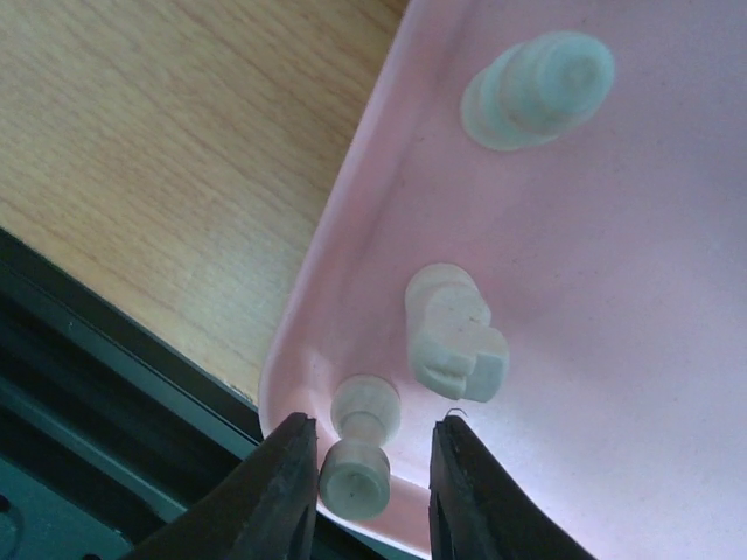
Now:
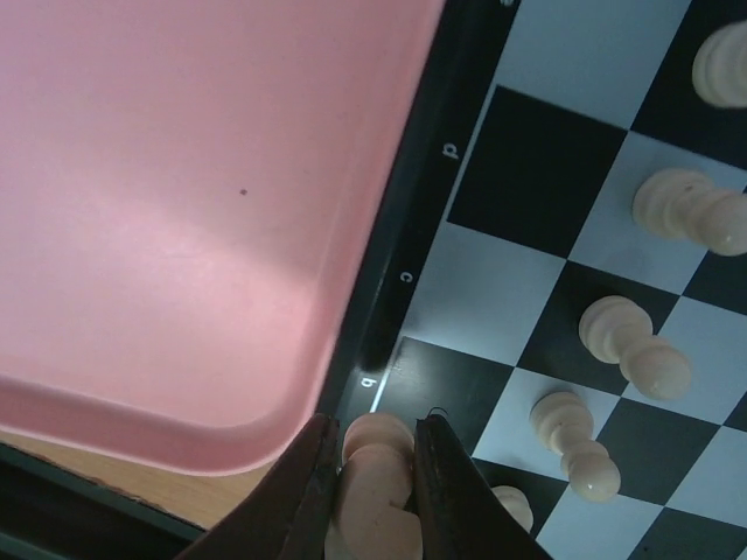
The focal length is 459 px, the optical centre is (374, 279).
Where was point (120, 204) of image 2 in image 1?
out of view
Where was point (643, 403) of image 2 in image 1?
out of view
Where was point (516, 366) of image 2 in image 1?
out of view
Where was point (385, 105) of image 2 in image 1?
out of view
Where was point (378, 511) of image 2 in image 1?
moved
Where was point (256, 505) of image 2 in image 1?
on the gripper
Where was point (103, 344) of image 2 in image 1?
out of view
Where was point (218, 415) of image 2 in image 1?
out of view
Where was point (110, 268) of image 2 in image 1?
out of view
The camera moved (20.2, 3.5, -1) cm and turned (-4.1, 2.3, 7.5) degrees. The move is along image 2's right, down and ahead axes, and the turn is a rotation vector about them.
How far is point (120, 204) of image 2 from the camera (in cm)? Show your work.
Match in image 1: out of view, so can't triangulate
Estimated depth ≈ 12.1 cm
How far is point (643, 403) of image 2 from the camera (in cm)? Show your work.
Match in image 1: out of view, so can't triangulate
Estimated depth ≈ 12.6 cm
